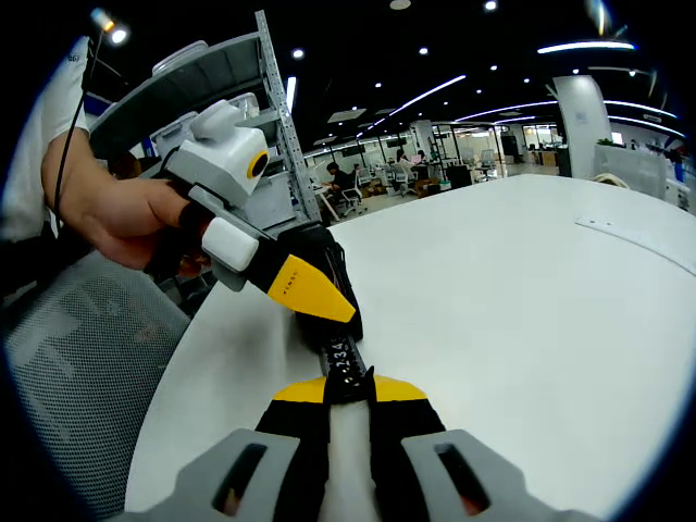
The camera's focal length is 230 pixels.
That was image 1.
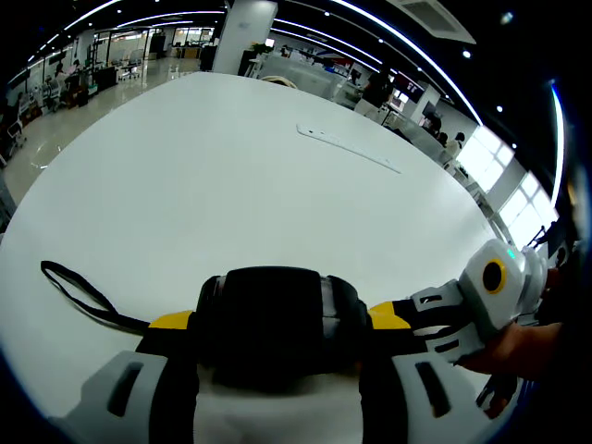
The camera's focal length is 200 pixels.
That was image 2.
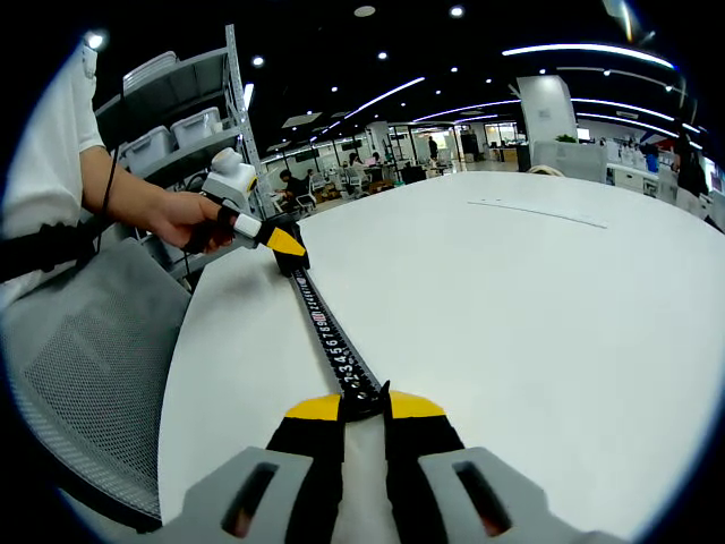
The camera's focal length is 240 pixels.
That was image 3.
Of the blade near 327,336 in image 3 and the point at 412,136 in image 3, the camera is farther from the point at 412,136 in image 3.
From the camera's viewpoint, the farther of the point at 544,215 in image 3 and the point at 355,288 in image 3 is the point at 544,215 in image 3.
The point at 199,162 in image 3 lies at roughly one hundred three centimetres from the camera.
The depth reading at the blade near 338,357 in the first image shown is thirteen centimetres.
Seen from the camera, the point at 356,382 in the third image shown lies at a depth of twelve centimetres.
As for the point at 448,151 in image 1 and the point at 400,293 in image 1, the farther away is the point at 448,151 in image 1.
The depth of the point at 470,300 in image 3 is nineteen centimetres.
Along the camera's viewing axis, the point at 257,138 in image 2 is thirty centimetres out.
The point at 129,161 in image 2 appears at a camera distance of eighteen centimetres.
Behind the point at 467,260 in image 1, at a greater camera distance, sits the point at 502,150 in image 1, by four hundred twenty-nine centimetres.
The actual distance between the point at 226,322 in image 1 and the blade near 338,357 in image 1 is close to nineteen centimetres.
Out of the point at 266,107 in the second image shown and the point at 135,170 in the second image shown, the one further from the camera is the point at 266,107 in the second image shown.
